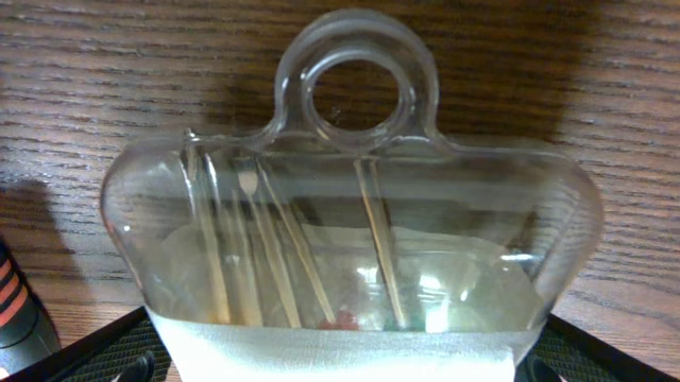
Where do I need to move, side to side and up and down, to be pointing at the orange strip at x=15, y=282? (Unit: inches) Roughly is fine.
left by 3 in and up by 1 in

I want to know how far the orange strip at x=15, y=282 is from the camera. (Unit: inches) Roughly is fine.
3 in

